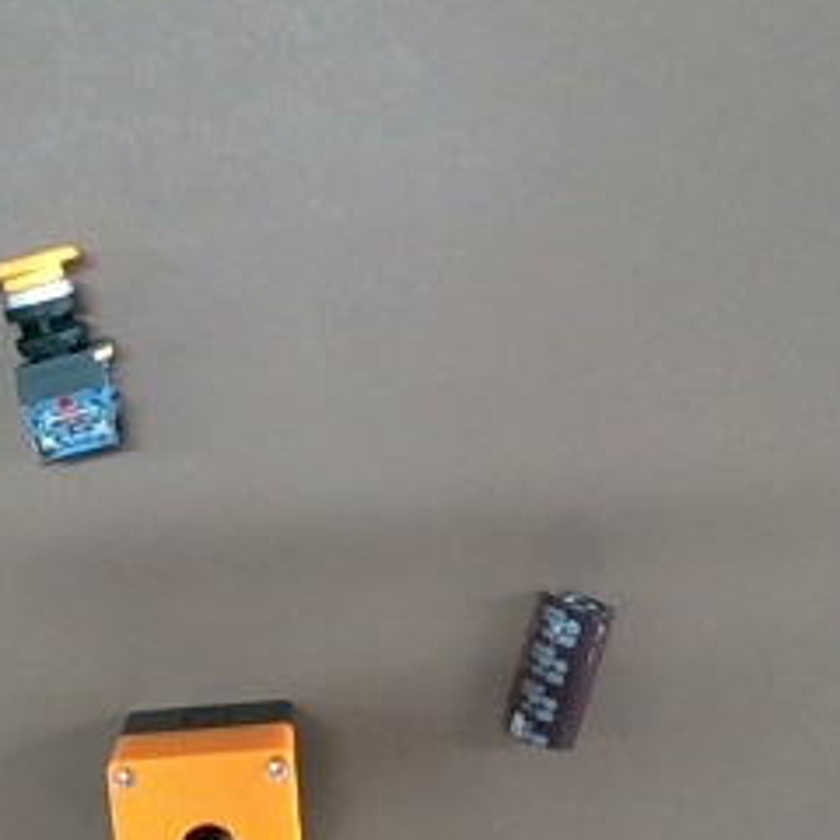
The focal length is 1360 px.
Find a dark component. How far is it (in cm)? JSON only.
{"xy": [561, 670], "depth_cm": 55.1}
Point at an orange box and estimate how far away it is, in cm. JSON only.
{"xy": [211, 827], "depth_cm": 53.5}
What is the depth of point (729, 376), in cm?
55.8
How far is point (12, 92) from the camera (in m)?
0.530
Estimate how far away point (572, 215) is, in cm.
54.4
